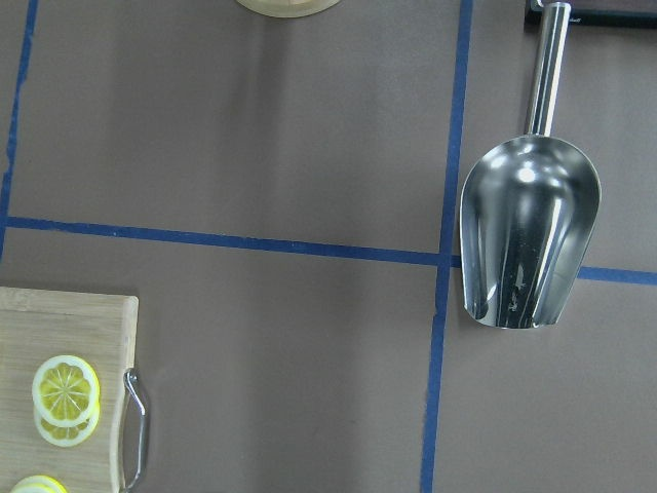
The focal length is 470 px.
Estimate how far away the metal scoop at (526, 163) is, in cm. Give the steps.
Actual span ≈ 8.0 cm
Edge pixels: (487, 153), (598, 183)
Span in the image = √((598 - 487)² + (183 - 153)²) = 115 px
Depth = focal length × actual span / span in the image = 470 × 8.0 / 115 = 32.7 cm
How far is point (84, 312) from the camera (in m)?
0.407
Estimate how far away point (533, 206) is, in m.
0.349
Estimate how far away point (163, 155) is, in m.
0.424
